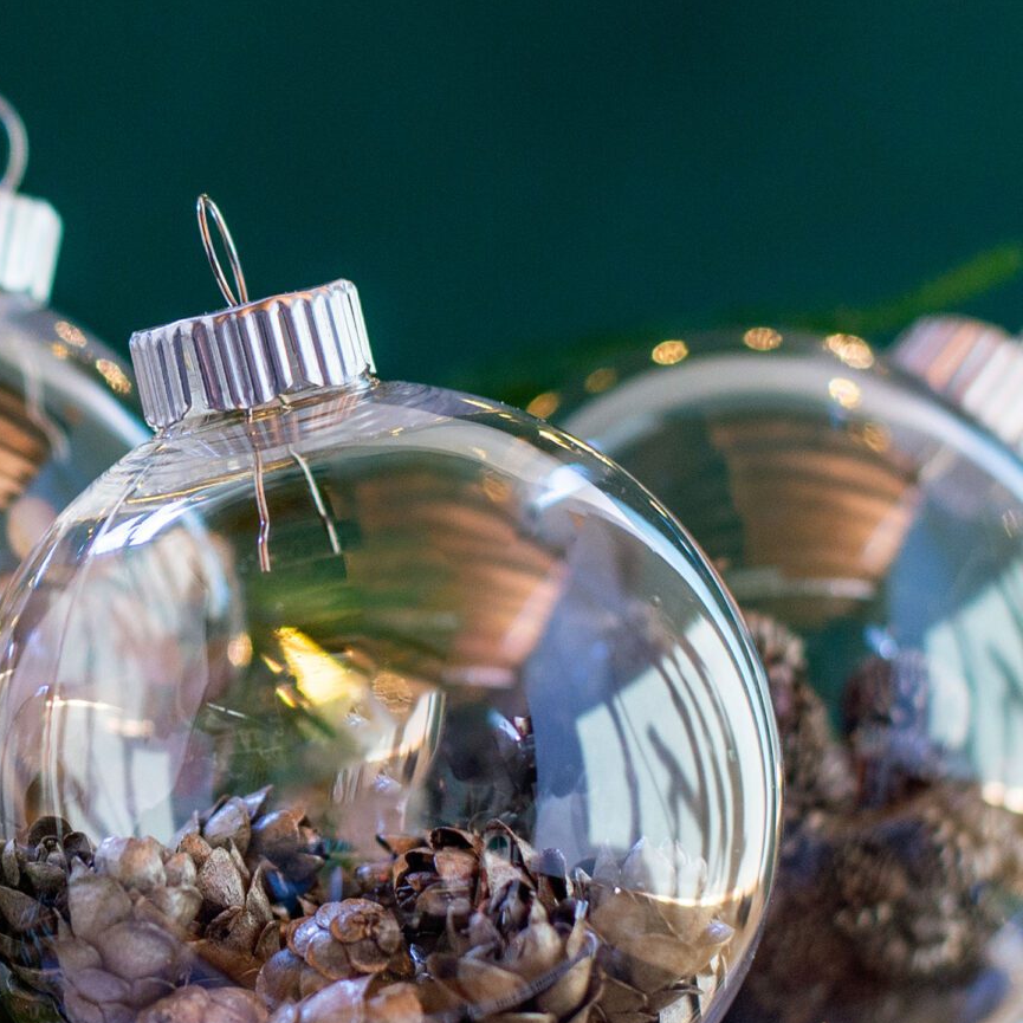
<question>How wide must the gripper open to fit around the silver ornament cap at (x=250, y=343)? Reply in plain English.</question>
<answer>The true width of the silver ornament cap at (x=250, y=343) is 2.4 centimetres.</answer>
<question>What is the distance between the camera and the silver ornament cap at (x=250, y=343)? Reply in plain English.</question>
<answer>Relative to the camera, the silver ornament cap at (x=250, y=343) sits at a depth of 29.2 centimetres.</answer>
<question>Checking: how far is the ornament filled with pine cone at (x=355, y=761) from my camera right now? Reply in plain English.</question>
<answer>The camera sees the ornament filled with pine cone at (x=355, y=761) at a depth of 29.1 centimetres.</answer>
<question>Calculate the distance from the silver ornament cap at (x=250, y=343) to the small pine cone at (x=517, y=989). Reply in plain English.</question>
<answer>The silver ornament cap at (x=250, y=343) and the small pine cone at (x=517, y=989) sit about 7.1 centimetres from each other.</answer>
